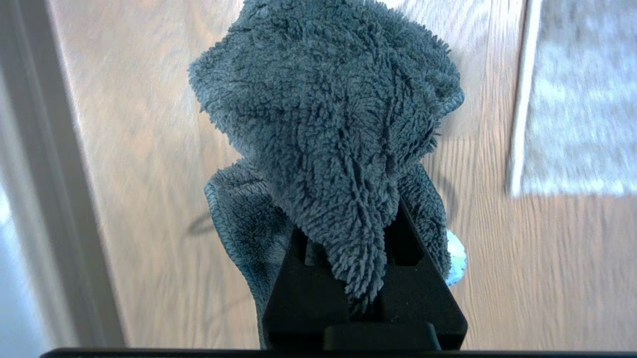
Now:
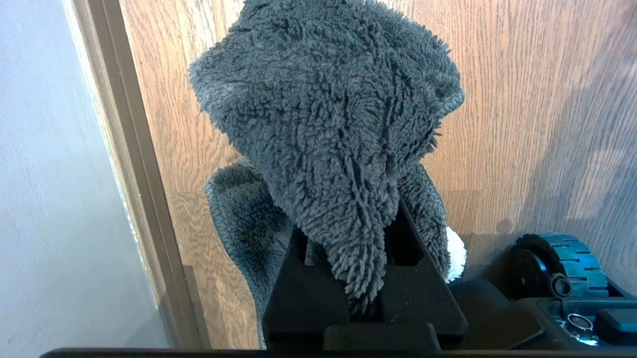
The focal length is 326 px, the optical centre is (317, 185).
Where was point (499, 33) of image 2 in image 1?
[588, 238]
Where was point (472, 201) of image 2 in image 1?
out of view
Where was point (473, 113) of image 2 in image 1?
[548, 327]
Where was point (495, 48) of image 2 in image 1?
[582, 255]
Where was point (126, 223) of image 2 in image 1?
out of view
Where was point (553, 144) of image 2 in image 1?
out of view
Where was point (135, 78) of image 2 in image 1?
[99, 270]
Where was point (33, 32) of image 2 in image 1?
out of view
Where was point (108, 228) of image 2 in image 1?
out of view
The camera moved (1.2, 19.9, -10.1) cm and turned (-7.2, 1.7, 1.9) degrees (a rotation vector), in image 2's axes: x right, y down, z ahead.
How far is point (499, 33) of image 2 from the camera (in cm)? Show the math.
In image 1: (588, 238)
Lens distortion: small
Without the rotation = (588, 238) rotated by (7.2, -1.7, -1.9) degrees = (570, 187)
Parallax in y = 187 - 33 = 154 px
Pixels from centre = 187 - 185 = 2 px
Depth = (focal length * move down - pixels from centre * move ahead) / parallax = (326 * 19.9 - 2 * (-10.1)) / 154 = (6487.4 - (-20.2)) / 154 = 6507.6 / 154 = 42.3 cm
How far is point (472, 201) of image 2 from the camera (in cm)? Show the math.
In image 1: out of view, so can't triangulate
Depth by eye ≈ 51.8 cm
